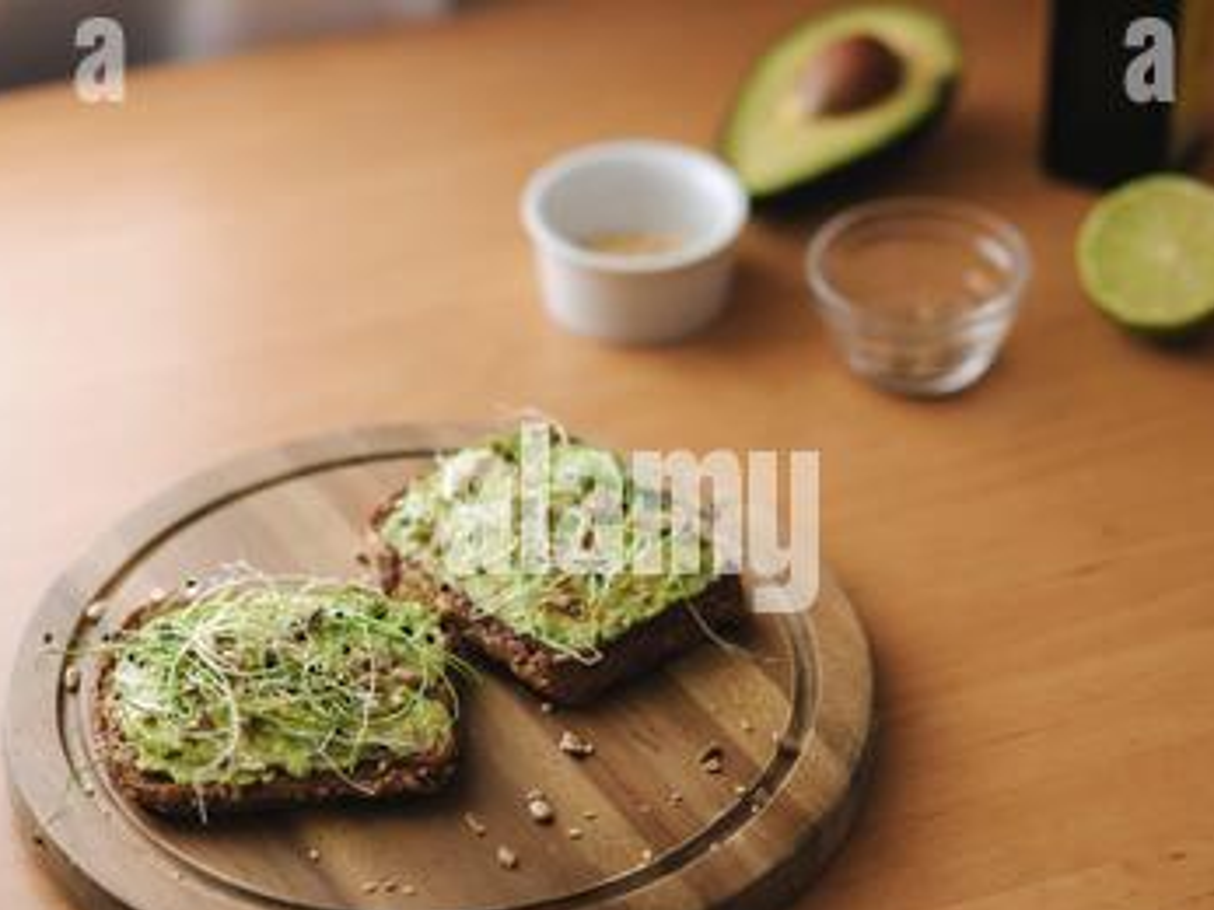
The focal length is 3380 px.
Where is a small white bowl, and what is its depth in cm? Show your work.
Location: (634, 211)
Opposite edges: (533, 239), (736, 236)
Apparent span = √((736 − 533)² + (239 − 236)²) = 203 px
Actual span ≈ 6.7 cm
Depth = focal length × actual span / apparent span = 3380 × 6.7 / 203 = 111.6 cm
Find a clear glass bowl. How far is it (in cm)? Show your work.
Location: (918, 292)
Opposite edges: (806, 274), (1016, 302)
Apparent span = √((1016 − 806)² + (302 − 274)²) = 212 px
Actual span ≈ 7.0 cm
Depth = focal length × actual span / apparent span = 3380 × 7.0 / 212 = 111.6 cm
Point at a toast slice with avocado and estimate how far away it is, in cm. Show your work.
Location: (551, 593)
Opposite edges: (379, 509), (732, 624)
Apparent span = √((732 − 379)² + (624 − 509)²) = 371 px
Actual span ≈ 10.7 cm
Depth = focal length × actual span / apparent span = 3380 × 10.7 / 371 = 97.5 cm
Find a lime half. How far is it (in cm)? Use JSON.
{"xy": [1163, 253], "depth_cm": 109.6}
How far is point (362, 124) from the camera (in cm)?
121.2
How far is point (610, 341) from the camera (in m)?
1.110
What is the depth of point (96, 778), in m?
0.930
